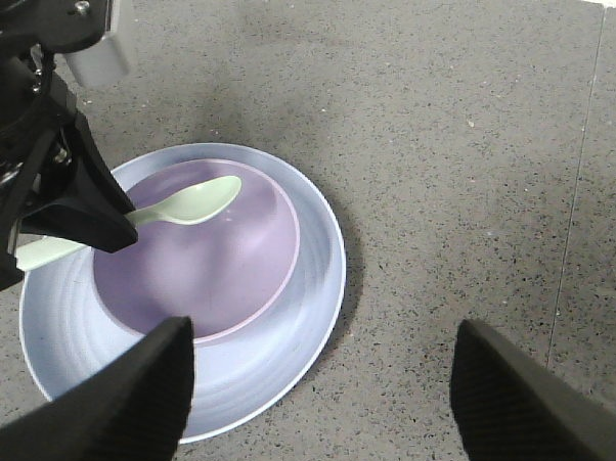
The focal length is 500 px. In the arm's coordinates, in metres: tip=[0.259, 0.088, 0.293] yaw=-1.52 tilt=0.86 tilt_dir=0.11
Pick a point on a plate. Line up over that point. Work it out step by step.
Plate: at (298, 338)
Where the gripper would land: (340, 445)
Gap right in the image ≈ -0.028 m
Gap up in the image ≈ 0.064 m
Image right, in the arm's axes = (cos(yaw), sin(yaw)) = (cos(-1.52), sin(-1.52)) = (0.051, -0.999)
Image up, in the arm's axes = (-sin(yaw), cos(yaw)) = (0.999, 0.051)
Move = gap right × image right + gap up × image up = -0.028 × (0.051, -0.999) + 0.064 × (0.999, 0.051) = (0.063, 0.031) m
Target = tip + move = (0.259, 0.088) + (0.063, 0.031) = (0.322, 0.119) m
Length of the move = √(0.063² + 0.031²) = 0.070 m
Lined up before moving (within 0.02 m)? 0.070 ≥ 0.02, so no
